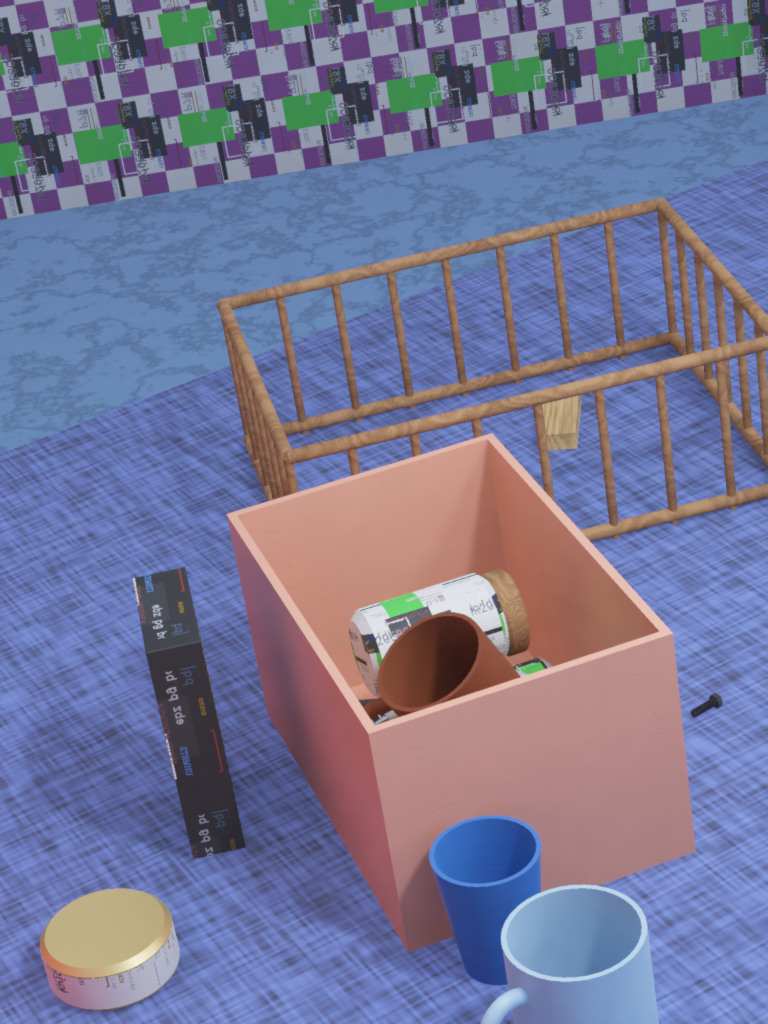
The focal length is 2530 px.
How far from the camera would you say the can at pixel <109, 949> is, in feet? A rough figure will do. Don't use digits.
Five feet
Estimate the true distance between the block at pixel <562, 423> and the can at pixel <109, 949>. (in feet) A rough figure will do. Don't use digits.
Two feet
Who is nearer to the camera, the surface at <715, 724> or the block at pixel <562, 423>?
The surface at <715, 724>
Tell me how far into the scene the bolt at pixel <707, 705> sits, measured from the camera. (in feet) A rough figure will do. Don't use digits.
Six feet
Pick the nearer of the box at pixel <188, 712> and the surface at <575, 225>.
The box at pixel <188, 712>
